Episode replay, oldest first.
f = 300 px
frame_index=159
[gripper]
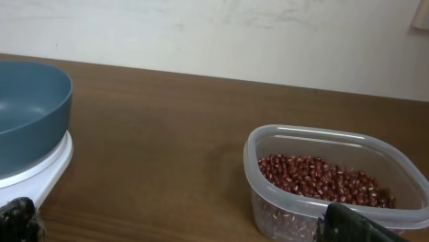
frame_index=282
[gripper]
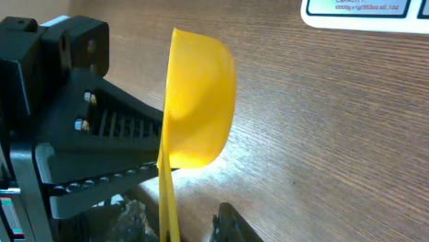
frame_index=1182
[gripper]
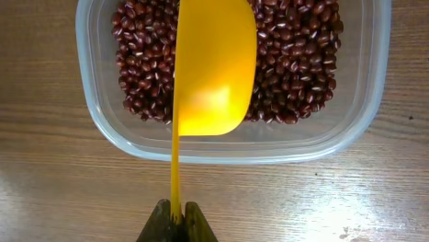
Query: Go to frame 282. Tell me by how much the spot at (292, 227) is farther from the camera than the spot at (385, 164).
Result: 1.9 inches.
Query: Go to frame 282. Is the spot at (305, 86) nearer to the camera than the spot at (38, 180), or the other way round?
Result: The spot at (38, 180).
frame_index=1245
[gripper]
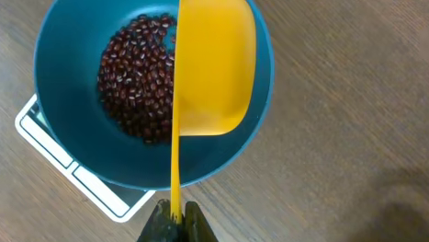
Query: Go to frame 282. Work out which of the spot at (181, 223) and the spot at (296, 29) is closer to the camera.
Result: The spot at (296, 29).
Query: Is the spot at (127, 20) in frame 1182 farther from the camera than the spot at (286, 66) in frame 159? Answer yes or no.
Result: No.
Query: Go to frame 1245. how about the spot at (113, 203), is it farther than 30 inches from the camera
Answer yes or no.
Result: No.
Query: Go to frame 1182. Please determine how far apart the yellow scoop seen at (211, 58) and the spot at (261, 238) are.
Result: 8.3 inches.
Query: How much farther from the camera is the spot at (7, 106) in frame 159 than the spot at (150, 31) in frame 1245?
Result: 3.4 inches.
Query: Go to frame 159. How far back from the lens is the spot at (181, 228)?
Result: 11.8 inches.
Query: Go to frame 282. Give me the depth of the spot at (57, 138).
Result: 4.4 inches.
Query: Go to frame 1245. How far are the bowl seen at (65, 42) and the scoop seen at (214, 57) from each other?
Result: 6.2 inches.
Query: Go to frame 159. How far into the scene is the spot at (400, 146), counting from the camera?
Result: 19.0 inches.
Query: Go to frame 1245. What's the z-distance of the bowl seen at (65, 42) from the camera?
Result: 8.5 inches.
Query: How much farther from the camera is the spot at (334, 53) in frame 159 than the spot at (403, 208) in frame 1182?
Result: 13.4 inches.
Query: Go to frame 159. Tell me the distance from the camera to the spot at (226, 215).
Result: 12.7 inches.
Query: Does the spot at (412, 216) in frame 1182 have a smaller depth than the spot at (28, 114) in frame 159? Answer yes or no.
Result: Yes.
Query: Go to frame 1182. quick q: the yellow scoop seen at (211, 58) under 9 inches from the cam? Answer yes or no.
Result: Yes.
